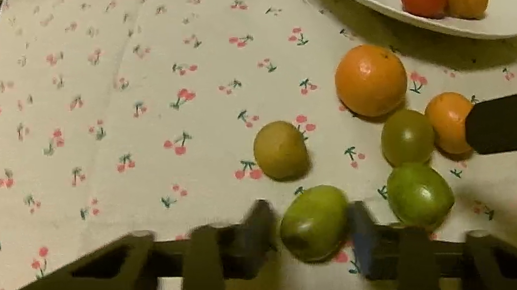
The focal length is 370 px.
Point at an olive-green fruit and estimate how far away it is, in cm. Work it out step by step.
Position in the image: (408, 137)
Edge pixels: (380, 140), (434, 134)
Apparent size = sqrt((434 - 380)^2 + (140 - 134)^2) = 54 px
True size: about 2.7 cm
Depth = focal length * true size / apparent size = 370 * 2.7 / 54 = 18.5 cm
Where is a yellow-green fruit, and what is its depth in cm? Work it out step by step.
Position in the image: (280, 149)
Edge pixels: (271, 122), (288, 180)
Apparent size = sqrt((288 - 271)^2 + (180 - 122)^2) = 60 px
True size: about 2.9 cm
Depth = focal length * true size / apparent size = 370 * 2.9 / 60 = 17.9 cm
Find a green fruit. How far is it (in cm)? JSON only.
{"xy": [314, 222], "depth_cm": 13.5}
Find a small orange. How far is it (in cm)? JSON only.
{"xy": [449, 122], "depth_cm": 17.8}
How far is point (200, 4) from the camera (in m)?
0.280
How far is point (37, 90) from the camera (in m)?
0.203
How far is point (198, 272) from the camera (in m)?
0.076
